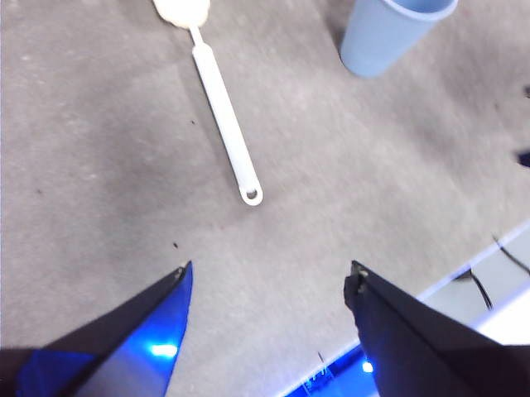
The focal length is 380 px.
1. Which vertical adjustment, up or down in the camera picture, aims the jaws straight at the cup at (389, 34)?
up
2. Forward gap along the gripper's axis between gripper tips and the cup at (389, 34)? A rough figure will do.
25cm
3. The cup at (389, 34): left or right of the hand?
right
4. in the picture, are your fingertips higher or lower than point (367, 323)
higher
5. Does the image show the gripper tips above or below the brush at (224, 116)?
below
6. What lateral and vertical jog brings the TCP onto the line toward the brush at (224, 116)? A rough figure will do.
left 5cm and up 2cm
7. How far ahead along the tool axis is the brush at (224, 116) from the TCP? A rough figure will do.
26cm
